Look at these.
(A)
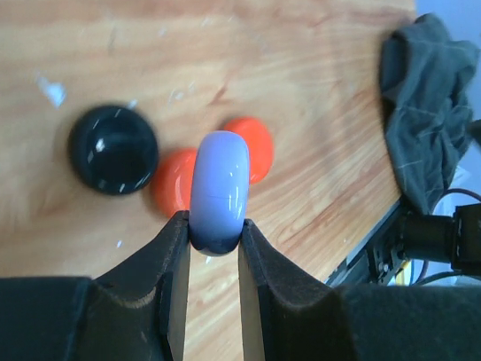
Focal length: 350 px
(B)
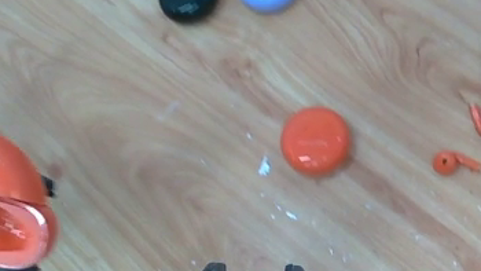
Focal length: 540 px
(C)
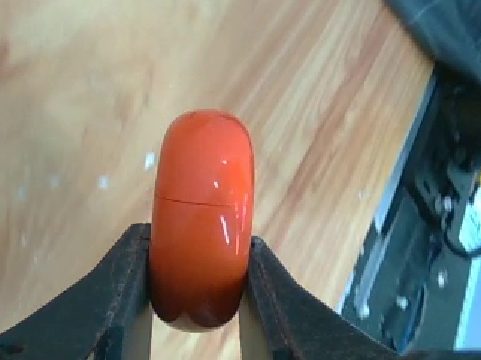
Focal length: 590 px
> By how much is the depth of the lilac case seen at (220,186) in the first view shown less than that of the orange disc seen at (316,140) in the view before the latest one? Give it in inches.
10
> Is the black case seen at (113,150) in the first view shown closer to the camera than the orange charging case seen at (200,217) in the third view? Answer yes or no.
No
